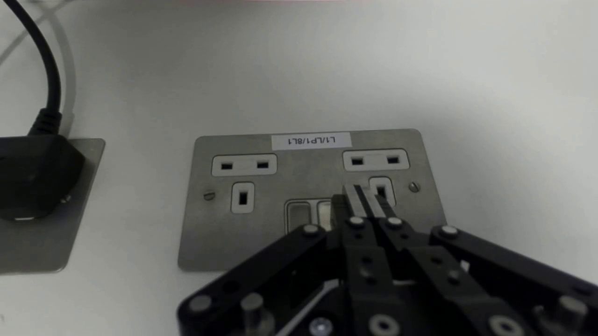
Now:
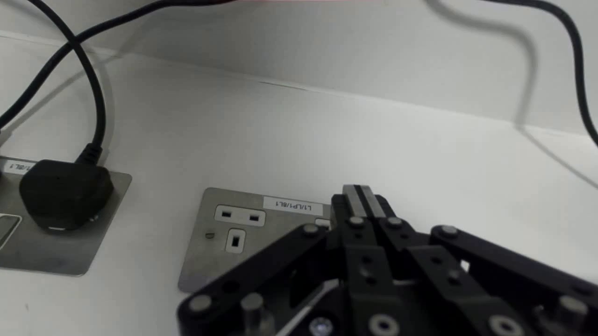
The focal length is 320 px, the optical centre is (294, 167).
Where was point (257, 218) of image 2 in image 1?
[266, 164]
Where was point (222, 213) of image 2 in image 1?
[221, 166]
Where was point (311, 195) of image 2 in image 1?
[335, 121]
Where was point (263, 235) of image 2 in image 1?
[278, 186]
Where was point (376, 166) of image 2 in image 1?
[415, 69]
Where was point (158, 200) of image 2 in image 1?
[140, 163]
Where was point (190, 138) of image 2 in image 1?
[170, 80]
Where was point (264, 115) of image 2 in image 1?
[257, 34]
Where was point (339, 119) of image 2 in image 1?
[356, 19]
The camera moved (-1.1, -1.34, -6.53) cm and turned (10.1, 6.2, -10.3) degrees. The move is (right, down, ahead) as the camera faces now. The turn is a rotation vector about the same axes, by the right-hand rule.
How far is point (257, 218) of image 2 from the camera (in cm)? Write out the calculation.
Match in image 1: (266, 164)
Lens distortion: small
With the camera's turn undone = (266, 164) rotated by (-10.1, -6.2, 10.3) degrees = (226, 213)
Parallax in x = 226 - 257 = -31 px
Pixels from centre = 226 - 294 = -68 px
Depth = (focal length × move right - pixels from centre × move ahead) / parallax = (320 × (-1.1) - (-68) × (-6.53)) / (-31) = (-352 - 444.04) / (-31) = -796.04 / (-31) = 25.7 cm
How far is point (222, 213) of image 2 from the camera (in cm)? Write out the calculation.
Match in image 1: (221, 166)
Lens distortion: small
With the camera's turn undone = (221, 166) rotated by (-10.1, -6.2, 10.3) degrees = (179, 207)
Parallax in x = 179 - 222 = -43 px
Pixels from centre = 179 - 294 = -115 px
Depth = (focal length × move right - pixels from centre × move ahead) / parallax = (320 × (-1.1) - (-115) × (-6.53)) / (-43) = (-352 - 750.95) / (-43) = -1102.95 / (-43) = 25.7 cm
